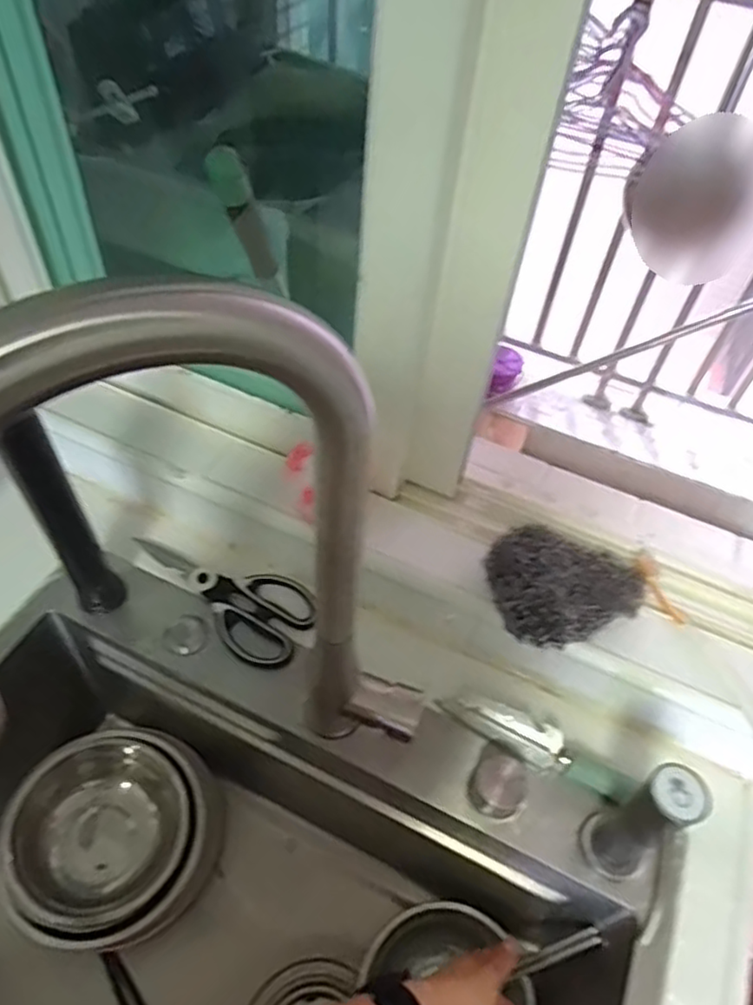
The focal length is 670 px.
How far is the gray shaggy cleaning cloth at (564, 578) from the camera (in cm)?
55.3
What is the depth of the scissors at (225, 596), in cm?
62.9
